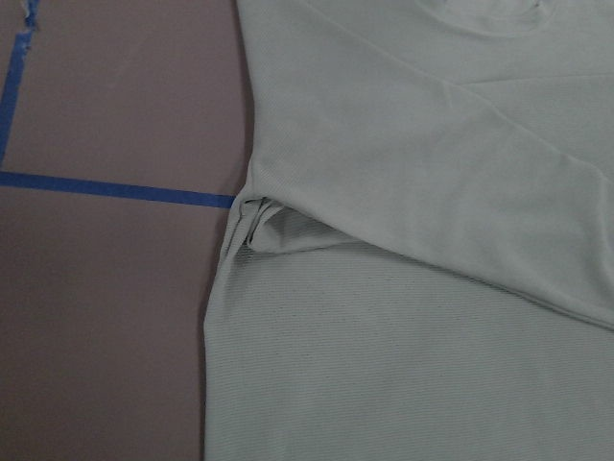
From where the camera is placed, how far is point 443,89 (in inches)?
15.49

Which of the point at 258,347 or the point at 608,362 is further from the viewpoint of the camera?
the point at 608,362

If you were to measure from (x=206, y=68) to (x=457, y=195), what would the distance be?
0.225 meters

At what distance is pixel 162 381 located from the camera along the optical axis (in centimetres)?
28.6

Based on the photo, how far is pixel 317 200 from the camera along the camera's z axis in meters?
0.339

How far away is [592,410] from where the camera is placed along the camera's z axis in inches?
13.67

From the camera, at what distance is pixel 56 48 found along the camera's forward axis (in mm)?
325

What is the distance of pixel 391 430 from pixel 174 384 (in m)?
0.151

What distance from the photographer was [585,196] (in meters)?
0.399

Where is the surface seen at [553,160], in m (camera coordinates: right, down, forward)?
(0.221, -0.065, 0.402)

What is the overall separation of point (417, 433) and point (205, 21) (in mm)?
352

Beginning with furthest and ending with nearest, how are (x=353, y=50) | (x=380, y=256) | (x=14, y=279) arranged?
(x=353, y=50) > (x=380, y=256) > (x=14, y=279)

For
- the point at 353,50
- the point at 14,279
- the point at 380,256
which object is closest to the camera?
the point at 14,279

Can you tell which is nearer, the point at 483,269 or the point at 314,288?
the point at 314,288

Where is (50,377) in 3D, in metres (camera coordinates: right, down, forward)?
(-0.158, 0.089, 0.273)

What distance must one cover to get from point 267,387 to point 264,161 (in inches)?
6.40

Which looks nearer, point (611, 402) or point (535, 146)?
point (611, 402)

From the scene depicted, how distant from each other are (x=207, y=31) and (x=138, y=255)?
0.188m

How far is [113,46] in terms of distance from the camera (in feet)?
1.099

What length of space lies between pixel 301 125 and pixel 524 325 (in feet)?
0.778

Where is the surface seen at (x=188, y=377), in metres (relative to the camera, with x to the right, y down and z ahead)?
(-0.077, 0.094, 0.290)

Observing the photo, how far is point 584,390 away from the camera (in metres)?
0.350

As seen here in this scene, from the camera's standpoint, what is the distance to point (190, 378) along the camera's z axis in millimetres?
290
